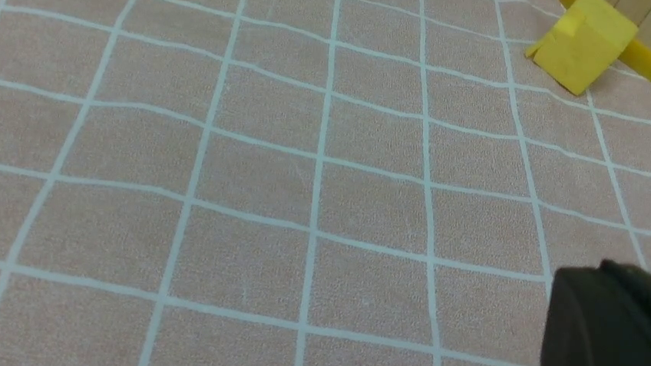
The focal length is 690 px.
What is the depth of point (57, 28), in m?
0.294
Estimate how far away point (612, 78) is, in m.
0.392
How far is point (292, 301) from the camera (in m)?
0.237
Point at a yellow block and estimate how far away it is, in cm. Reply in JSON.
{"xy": [592, 32], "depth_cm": 35.0}
